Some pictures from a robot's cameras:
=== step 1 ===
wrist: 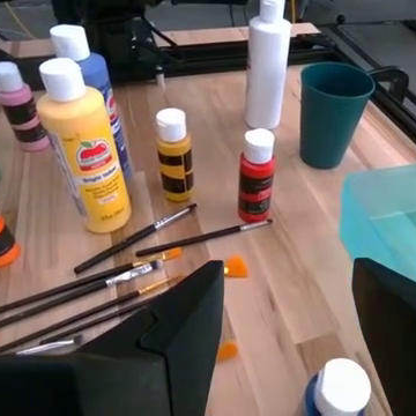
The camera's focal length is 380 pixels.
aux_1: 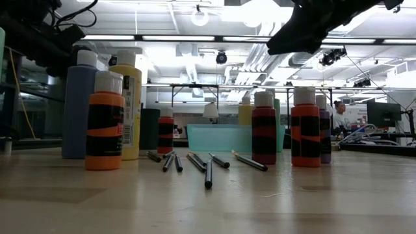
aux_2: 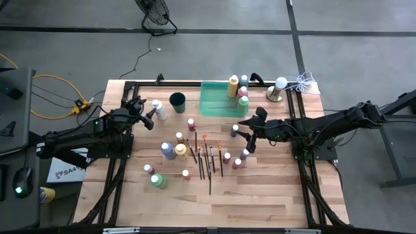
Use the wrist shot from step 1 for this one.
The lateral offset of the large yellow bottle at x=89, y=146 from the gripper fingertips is 14.7 centimeters to the left.
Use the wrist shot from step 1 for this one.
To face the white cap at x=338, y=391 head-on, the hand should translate 2.9 centimeters to the right and 9.7 centimeters down.
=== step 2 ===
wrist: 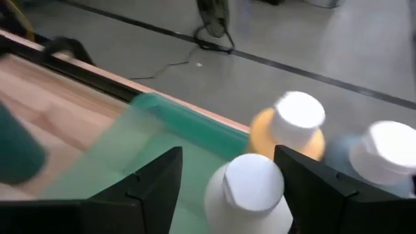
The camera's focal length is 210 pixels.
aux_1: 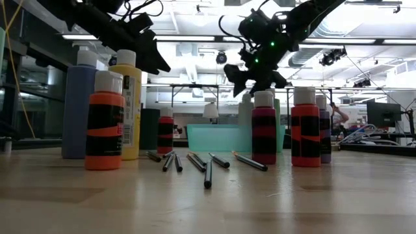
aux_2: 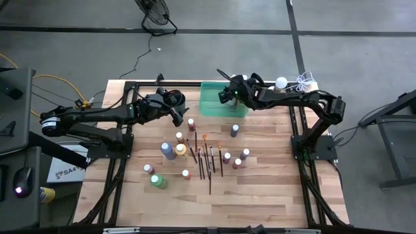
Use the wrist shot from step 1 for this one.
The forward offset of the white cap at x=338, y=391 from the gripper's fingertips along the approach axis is 4.8 centimeters.
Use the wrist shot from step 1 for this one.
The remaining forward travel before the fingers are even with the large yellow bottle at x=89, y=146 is 20.1 centimeters.
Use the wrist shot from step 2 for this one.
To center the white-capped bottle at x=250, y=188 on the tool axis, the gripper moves 0.6 centimeters to the right and 0.5 centimeters down.
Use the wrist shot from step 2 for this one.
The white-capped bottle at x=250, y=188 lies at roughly 9.1 centimeters from the camera.
